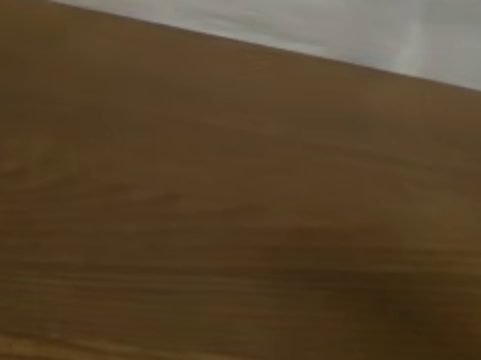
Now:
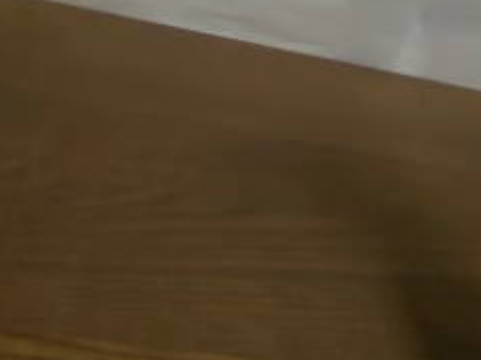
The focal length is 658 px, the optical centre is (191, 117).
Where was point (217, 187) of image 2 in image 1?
[216, 187]
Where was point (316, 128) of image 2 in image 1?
[315, 128]
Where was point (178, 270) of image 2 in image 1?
[178, 270]
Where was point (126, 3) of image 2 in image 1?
[125, 3]
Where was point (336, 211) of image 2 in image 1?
[335, 211]
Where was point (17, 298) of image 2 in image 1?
[17, 298]
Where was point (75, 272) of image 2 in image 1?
[75, 272]
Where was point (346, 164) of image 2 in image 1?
[345, 165]
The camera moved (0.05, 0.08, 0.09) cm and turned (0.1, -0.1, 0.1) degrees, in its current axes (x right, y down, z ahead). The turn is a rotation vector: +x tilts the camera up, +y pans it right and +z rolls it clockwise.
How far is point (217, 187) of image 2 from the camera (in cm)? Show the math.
Match in image 1: (216, 187)
Lens distortion: small
Corrected for the turn = (216, 187) rotated by (-0.1, 0.1, -0.1) degrees = (217, 188)
Shift in y = 188 − 187 = 1 px, too small to triangulate
Depth by eye ≈ 42.8 cm
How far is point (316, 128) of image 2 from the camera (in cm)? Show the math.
Match in image 1: (315, 128)
Lens distortion: small
Corrected for the turn = (315, 128) rotated by (-0.1, 0.1, -0.1) degrees = (316, 129)
Shift in y = 129 − 128 = 1 px, too small to triangulate
Depth by eye ≈ 53.0 cm
